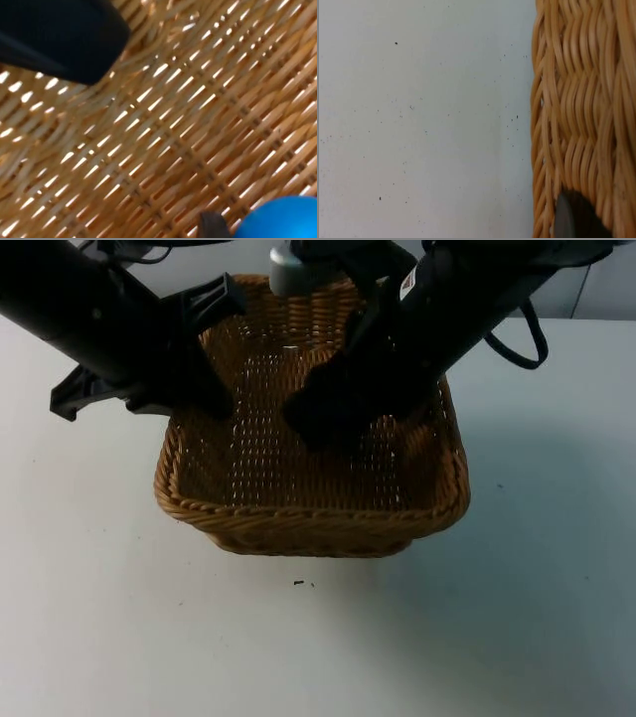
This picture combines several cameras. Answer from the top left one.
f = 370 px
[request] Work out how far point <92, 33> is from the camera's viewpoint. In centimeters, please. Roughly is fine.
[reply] ~10 cm
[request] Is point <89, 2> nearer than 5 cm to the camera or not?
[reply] no
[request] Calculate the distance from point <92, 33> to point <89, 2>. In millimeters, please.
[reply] ~9 mm
